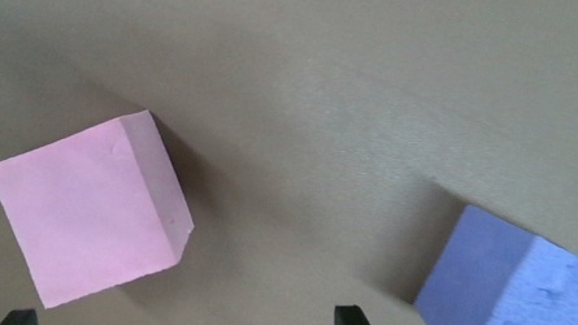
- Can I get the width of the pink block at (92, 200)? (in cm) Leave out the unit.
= 7.5
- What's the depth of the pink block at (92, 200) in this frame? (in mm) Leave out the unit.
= 197
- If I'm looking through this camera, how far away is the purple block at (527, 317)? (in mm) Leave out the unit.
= 189
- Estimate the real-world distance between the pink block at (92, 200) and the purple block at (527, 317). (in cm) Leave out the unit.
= 17.2
